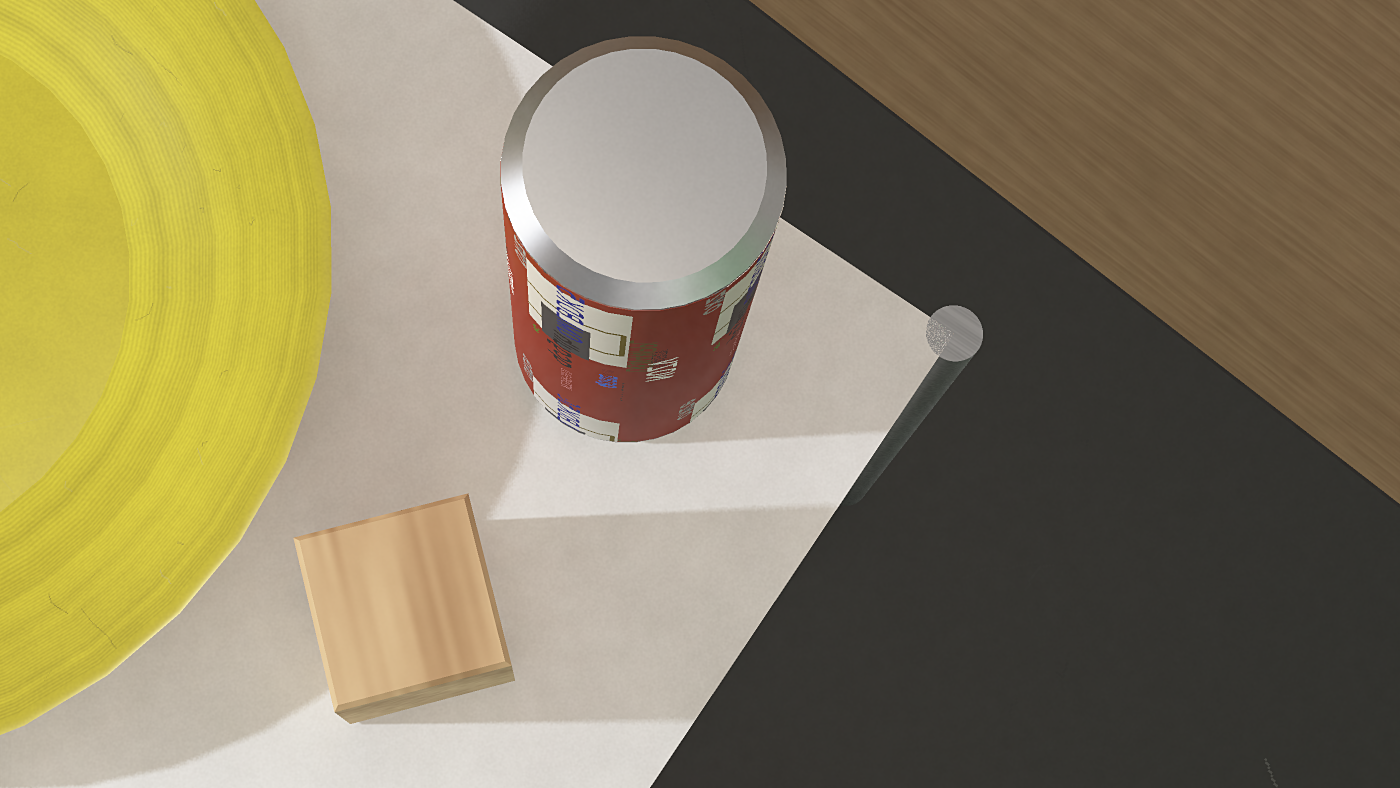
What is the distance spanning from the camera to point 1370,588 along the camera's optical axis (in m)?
0.754

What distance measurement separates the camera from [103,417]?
1.710 ft

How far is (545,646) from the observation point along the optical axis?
20.52 inches

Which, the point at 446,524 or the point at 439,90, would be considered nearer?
the point at 446,524

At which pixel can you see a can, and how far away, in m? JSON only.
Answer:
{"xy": [636, 231], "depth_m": 0.405}

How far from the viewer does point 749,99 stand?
0.412 m

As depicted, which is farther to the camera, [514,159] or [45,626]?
[45,626]

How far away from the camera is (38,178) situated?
534mm

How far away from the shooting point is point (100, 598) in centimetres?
49.9

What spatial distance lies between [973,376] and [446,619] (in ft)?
1.055

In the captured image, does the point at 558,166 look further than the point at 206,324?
No

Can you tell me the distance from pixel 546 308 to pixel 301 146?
11.5 cm

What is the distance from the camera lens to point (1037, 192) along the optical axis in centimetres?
169.9

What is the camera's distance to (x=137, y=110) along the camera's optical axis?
1.752ft

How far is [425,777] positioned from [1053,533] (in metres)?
0.304

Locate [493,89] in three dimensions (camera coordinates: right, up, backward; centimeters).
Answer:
(-5.1, 7.5, -55.0)

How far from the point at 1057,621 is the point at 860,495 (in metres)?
0.081

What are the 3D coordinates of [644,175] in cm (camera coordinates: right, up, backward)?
(-1.0, 4.0, -40.7)
